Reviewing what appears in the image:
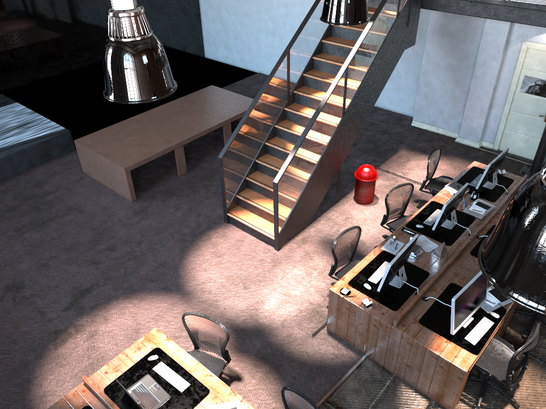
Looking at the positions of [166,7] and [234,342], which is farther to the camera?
[166,7]

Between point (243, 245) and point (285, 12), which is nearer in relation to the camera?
point (243, 245)

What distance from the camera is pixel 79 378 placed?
564 centimetres

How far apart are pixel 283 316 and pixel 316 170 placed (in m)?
2.39

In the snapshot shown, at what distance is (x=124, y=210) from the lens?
8.44 metres

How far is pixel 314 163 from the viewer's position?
7.38 meters

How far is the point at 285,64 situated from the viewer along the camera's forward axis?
7.73 metres

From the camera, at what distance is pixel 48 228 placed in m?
8.05

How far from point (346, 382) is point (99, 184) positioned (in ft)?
19.9

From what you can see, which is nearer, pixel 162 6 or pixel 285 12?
pixel 285 12

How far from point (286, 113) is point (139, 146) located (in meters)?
2.84

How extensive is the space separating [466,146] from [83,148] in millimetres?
7801

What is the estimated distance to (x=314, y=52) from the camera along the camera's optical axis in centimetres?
820

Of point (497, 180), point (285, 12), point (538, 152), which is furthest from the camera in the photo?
point (285, 12)

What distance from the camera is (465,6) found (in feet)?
25.5

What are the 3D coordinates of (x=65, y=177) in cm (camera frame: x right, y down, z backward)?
(-413, -55, -941)

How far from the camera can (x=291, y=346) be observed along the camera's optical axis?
596 centimetres

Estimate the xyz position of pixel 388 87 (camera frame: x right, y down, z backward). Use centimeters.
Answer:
(279, -283, -1140)

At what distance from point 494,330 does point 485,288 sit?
459mm

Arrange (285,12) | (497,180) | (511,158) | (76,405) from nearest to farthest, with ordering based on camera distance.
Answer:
(76,405)
(497,180)
(511,158)
(285,12)

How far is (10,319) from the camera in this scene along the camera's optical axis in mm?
6413

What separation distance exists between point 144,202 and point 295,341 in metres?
4.12

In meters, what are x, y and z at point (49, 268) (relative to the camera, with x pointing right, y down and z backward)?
(-3.42, 0.98, -7.24)
